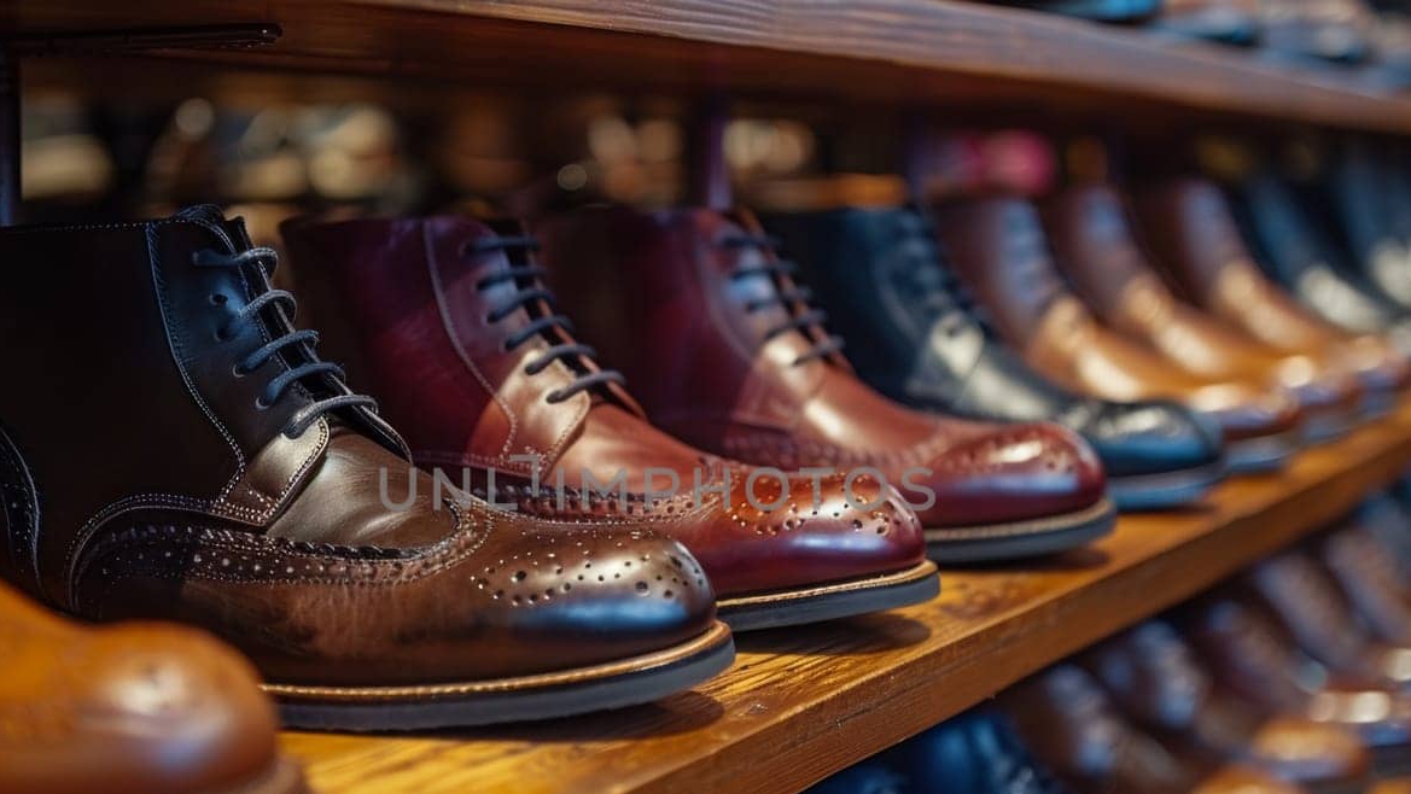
Depth check: is the burgundy leather shoe near [581, 420] in front of the rubber sole near [508, 692] from the camera's point of view?
(1) Yes
(2) No
=> (2)
How far do you reckon the rubber sole near [508, 692] is from the burgundy leather shoe near [581, 420]?
(1) 18.1 cm
(2) 6.7 cm
(3) 11.0 cm
(4) 29.8 cm
=> (1)
ok so point [15, 441] and point [980, 542], which one is further away from the camera in this shot
(1) point [980, 542]
(2) point [15, 441]
=> (1)
What's the z-distance of point [835, 568] from the camera?
(1) 200.4 cm
(2) 49.5 cm
(3) 24.6 cm
(4) 99.6 cm
=> (4)
What depth does the camera see point [419, 722] at?
(1) 85.6 cm
(2) 18.0 cm
(3) 8.3 cm
(4) 39.3 cm
=> (1)
